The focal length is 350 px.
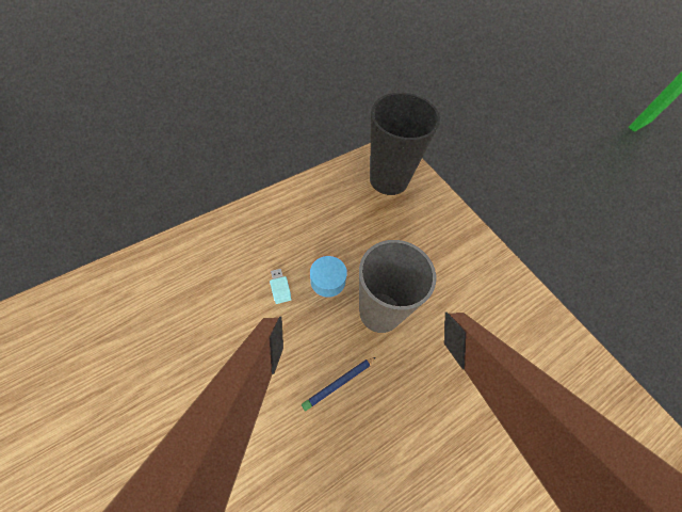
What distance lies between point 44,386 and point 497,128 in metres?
2.081

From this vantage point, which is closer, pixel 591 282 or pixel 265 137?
pixel 591 282

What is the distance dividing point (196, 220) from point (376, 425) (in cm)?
31.1

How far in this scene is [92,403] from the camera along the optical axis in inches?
12.83

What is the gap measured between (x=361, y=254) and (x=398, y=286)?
0.235 feet

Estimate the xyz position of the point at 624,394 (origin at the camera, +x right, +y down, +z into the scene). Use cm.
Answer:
(29.0, 14.1, 35.5)

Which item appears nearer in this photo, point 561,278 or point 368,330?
point 368,330

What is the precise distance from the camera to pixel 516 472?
31.7 cm

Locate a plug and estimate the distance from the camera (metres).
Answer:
(279, 287), 0.383 metres

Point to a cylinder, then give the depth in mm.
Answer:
(328, 276), 377 mm

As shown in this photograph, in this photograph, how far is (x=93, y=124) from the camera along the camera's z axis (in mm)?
1742

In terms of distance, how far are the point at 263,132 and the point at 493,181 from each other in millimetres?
1174

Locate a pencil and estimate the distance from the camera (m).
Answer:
(337, 384), 0.338 m

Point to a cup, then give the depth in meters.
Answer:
[393, 284], 0.367 meters

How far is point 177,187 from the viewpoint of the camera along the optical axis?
62.22 inches

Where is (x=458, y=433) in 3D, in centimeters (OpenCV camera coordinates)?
(11.2, 16.8, 32.9)

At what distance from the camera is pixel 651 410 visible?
0.349 m

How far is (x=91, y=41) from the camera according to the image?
206.8cm

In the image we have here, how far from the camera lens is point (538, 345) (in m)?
0.375

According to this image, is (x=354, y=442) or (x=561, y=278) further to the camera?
(x=561, y=278)

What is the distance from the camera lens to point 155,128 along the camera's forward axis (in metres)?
1.750
